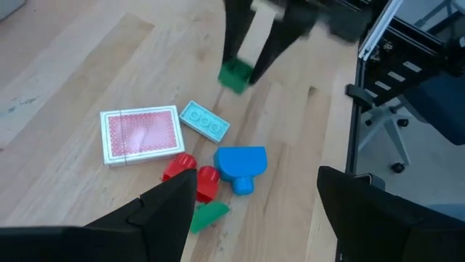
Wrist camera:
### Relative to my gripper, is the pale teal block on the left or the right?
left

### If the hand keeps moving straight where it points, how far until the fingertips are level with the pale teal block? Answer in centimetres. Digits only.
21.3

